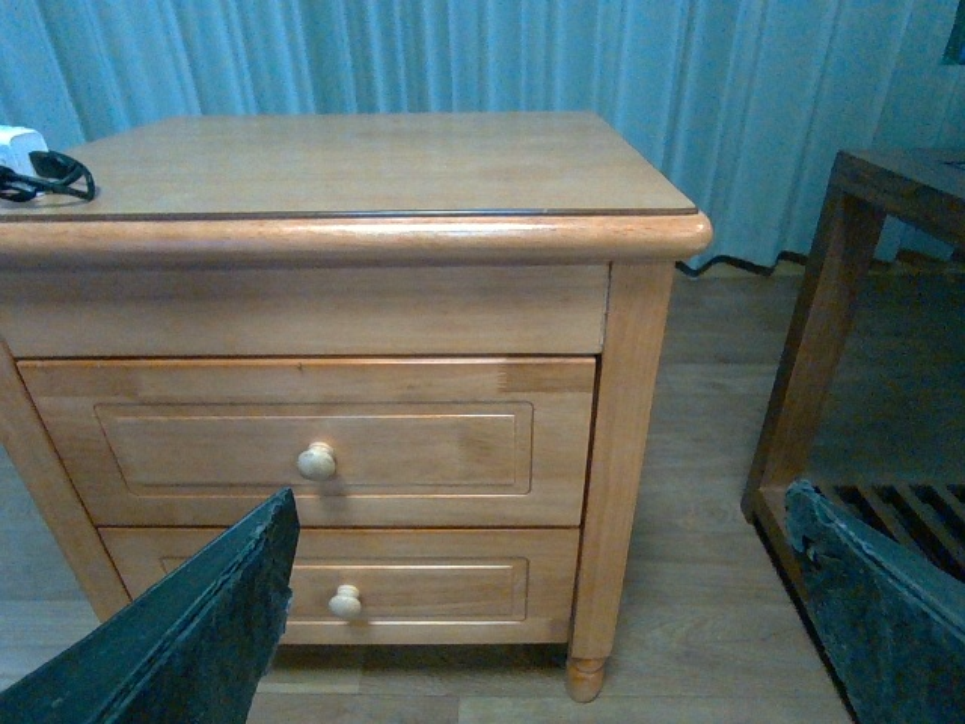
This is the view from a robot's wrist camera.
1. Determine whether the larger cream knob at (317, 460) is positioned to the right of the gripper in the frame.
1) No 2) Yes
1)
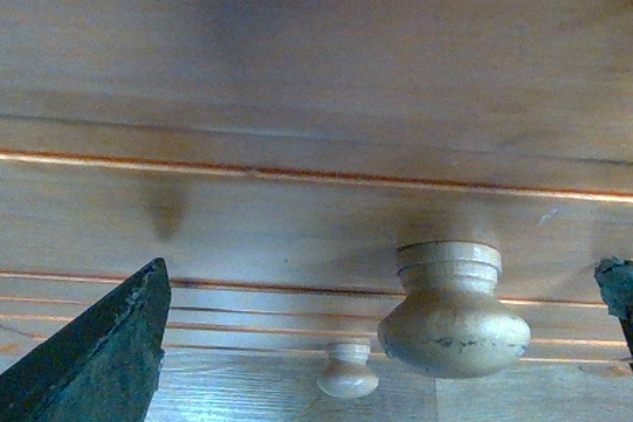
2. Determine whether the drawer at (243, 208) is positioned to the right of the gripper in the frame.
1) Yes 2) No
2)
